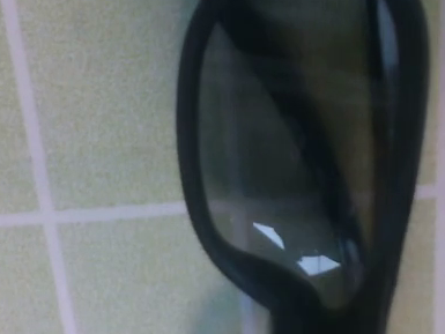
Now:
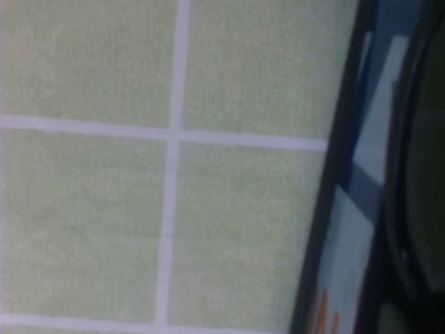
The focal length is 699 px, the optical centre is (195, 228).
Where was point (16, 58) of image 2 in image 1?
out of view
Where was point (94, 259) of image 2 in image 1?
out of view
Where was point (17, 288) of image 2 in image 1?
out of view
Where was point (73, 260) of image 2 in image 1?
out of view
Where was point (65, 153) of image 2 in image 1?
out of view
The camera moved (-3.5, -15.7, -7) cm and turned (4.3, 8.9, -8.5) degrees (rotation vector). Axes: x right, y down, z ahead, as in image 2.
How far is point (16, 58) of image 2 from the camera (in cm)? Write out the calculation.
Match in image 1: out of view, so can't triangulate
Depth ~ 15.1 cm
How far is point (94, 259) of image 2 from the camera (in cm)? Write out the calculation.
Match in image 1: out of view, so can't triangulate
Depth ~ 16.4 cm
